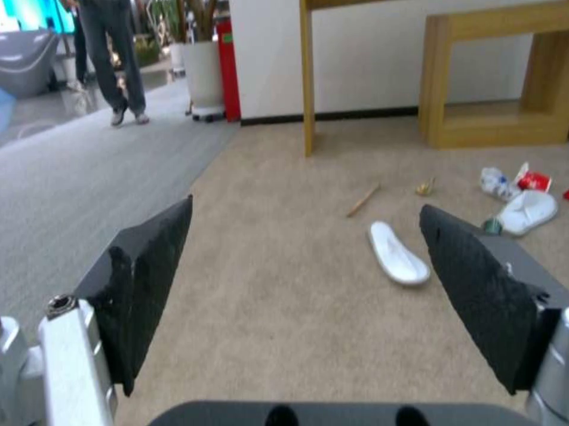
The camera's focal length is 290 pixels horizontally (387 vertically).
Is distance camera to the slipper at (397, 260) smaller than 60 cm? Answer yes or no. no
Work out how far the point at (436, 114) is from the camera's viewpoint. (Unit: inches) roughly 57.4 in
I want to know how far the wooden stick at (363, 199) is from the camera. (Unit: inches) roughly 43.7 in
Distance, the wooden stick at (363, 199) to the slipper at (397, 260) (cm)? roughly 34.5 cm
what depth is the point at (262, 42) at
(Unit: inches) roughly 78.7 in
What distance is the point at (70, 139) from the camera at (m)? roughly 2.528 m
